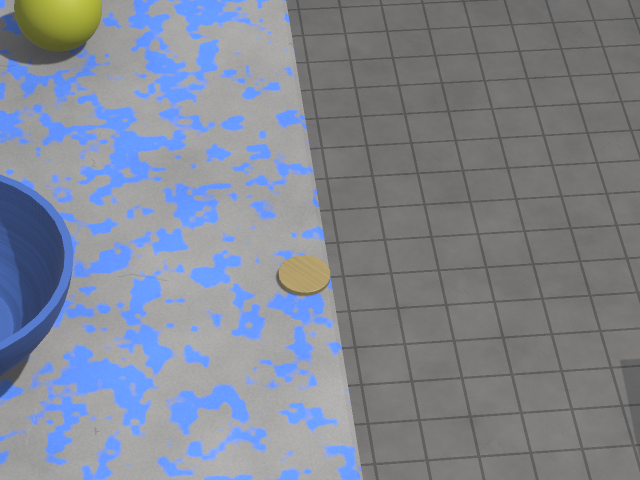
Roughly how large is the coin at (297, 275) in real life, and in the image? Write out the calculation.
Physical size: about 1.9 cm
Opposite edges: (278, 275), (330, 275)
Apparent size = 330 - 278 = 52 px
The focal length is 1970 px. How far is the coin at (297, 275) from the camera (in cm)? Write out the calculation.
Distance from the camera = focal length * physical size / apparent size = 1970 * 1.9 / 52 = 72.0 cm
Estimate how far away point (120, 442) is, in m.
0.66
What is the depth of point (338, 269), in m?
1.88
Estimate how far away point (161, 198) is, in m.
0.74
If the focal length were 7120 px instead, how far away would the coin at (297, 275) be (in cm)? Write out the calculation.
Distance from the camera = focal length * physical size / apparent size = 7120 * 1.9 / 52 = 260.2 cm
